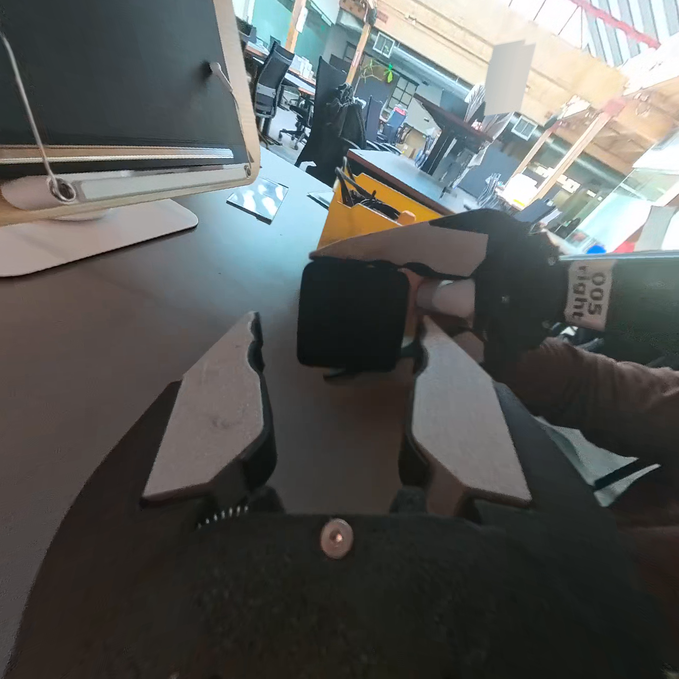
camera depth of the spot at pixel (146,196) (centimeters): 22
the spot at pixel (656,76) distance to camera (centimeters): 421
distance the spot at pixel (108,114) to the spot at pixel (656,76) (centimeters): 732
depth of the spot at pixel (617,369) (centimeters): 35
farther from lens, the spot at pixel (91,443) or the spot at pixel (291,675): spot at pixel (91,443)
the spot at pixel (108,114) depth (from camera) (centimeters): 19
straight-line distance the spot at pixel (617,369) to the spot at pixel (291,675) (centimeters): 46
